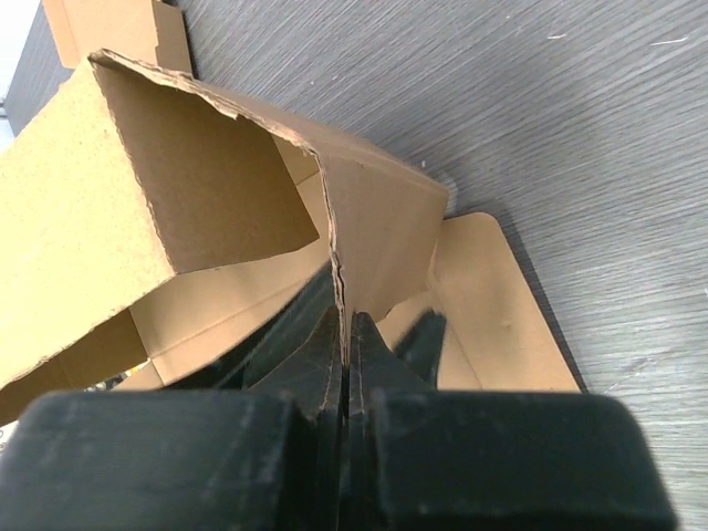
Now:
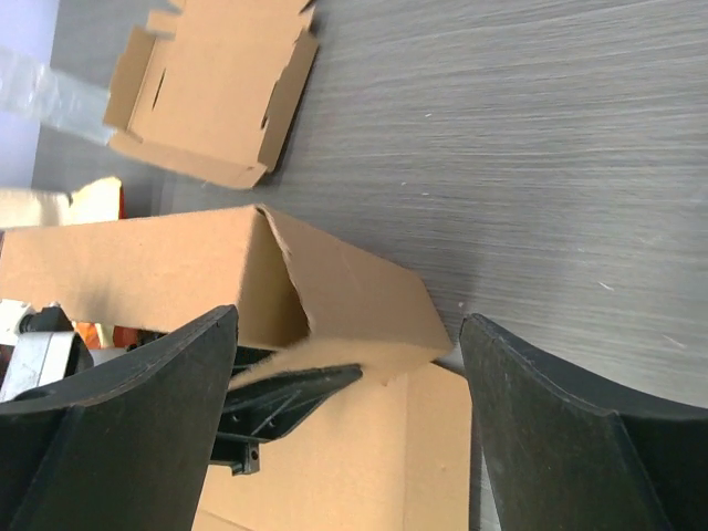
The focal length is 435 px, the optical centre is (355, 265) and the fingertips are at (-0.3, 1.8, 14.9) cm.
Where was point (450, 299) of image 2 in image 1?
[413, 164]
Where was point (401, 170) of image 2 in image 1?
[304, 72]
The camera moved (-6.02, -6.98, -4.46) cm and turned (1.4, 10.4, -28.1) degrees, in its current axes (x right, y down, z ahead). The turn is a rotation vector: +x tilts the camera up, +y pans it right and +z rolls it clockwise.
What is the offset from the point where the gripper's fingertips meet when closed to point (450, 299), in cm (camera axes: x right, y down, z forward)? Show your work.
In image 1: (413, 164)
Lens distortion: small
Without the rotation = (413, 164) rotated by (-1.4, -10.4, 28.1) degrees = (374, 196)
Shift in y = 196 - 299 = -103 px
Pixels from centre = 196 - 265 = -69 px
Depth = (focal length * move down - pixels from centre * move ahead) / shift = (435 * (-6.98) - (-69) * (-4.46)) / (-103) = (-3036.3 - 307.74) / (-103) = -3344.04 / (-103) = 32.5 cm
Right of the camera = (x - centre x) * depth / focal length = (450 - 355) * 32.5 / 435 = 7.1 cm
Down from the camera = (y - centre y) * depth / focal length = (299 - 265) * 32.5 / 435 = 2.5 cm
From the fingertips = (right, down, depth) - fingertips = (7.1, 2.5, 32.5) - (-0.3, 1.8, 14.9) = (7.4, 0.7, 17.6) cm
If I closed now, would that point be between the fingertips? no
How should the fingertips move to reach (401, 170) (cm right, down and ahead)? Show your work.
In image 1: (304, 72)
Lens distortion: small
Without the rotation = (304, 72) rotated by (-1.4, -10.4, 28.1) degrees = (323, 61)
Shift in y = 61 - 170 = -109 px
Pixels from centre = 61 - 265 = -204 px
Depth = (focal length * move down - pixels from centre * move ahead) / shift = (435 * (-6.98) - (-204) * (-4.46)) / (-109) = (-3036.3 - 909.84) / (-109) = -3946.14 / (-109) = 36.2 cm
Right of the camera = (x - centre x) * depth / focal length = (401 - 355) * 36.2 / 435 = 3.8 cm
Down from the camera = (y - centre y) * depth / focal length = (170 - 265) * 36.2 / 435 = -7.9 cm
From the fingertips = (right, down, depth) - fingertips = (3.8, -7.9, 36.2) - (-0.3, 1.8, 14.9) = (4.1, -9.7, 21.3) cm
If I closed now, would that point be between the fingertips? no
